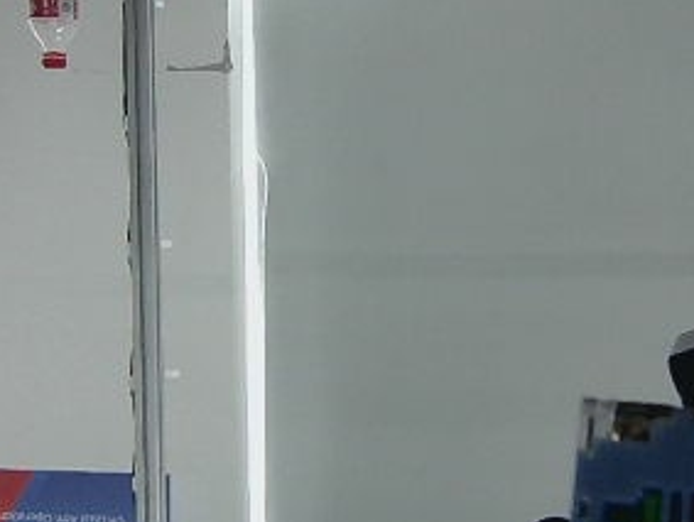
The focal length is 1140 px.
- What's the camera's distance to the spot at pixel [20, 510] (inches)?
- 111.0 inches
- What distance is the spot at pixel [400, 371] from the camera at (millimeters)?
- 2624 millimeters
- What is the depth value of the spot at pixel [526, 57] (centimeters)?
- 251.5 centimeters
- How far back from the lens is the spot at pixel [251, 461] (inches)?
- 106.5 inches
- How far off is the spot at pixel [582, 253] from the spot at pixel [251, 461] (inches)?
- 35.7 inches
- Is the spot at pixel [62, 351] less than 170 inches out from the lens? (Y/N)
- Y
